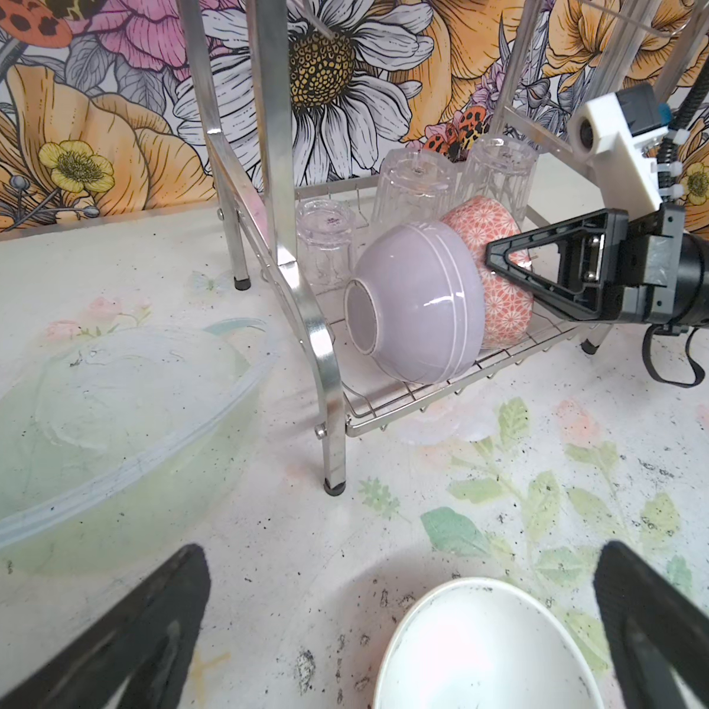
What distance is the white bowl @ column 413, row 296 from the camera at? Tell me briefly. Close to 250 millimetres.
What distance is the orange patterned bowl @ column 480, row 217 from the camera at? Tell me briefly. Close to 286 millimetres.
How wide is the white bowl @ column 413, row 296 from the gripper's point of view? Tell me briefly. I'd estimate 98 millimetres.
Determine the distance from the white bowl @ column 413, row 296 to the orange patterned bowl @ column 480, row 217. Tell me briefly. ~83 millimetres
